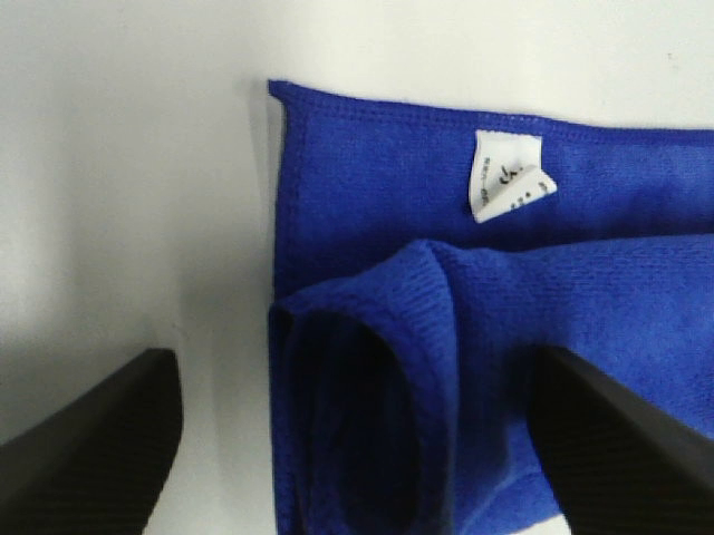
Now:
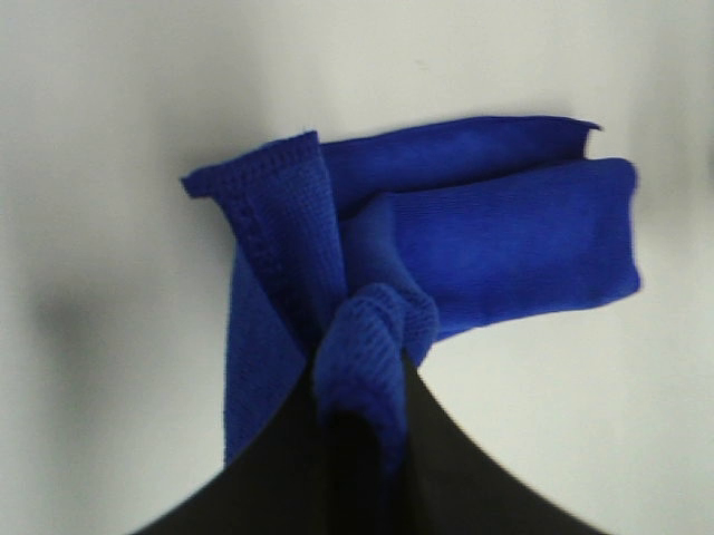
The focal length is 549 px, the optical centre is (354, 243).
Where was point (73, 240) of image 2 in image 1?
[183, 257]
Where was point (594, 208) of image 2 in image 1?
out of view
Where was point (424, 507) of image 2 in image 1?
on the gripper
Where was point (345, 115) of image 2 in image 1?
[593, 109]
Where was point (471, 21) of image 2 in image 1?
out of view
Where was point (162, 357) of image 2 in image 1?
hidden
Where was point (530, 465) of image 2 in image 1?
out of view
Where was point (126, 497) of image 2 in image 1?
out of view
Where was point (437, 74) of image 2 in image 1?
[708, 71]
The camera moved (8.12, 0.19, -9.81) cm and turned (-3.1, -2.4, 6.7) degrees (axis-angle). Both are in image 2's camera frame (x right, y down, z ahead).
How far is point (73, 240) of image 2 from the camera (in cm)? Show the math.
In image 1: (183, 257)
Lens distortion: small
Corrected for the turn = (183, 257) rotated by (3.1, 2.4, -6.7) degrees = (209, 246)
Disparity in x = 209 − 73 = 136 px
Pixels from centre = 209 − 354 = -145 px
Depth = (focal length × move right − pixels from centre × move ahead) ÷ disparity = (549 × 8.12 − (-145) × (-9.81)) ÷ 136 = (4457.88 − 1422.45) ÷ 136 = 3035.43 ÷ 136 = 22.3 cm
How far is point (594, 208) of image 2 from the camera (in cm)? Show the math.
In image 1: out of view, so can't triangulate
Depth ≈ 30.1 cm
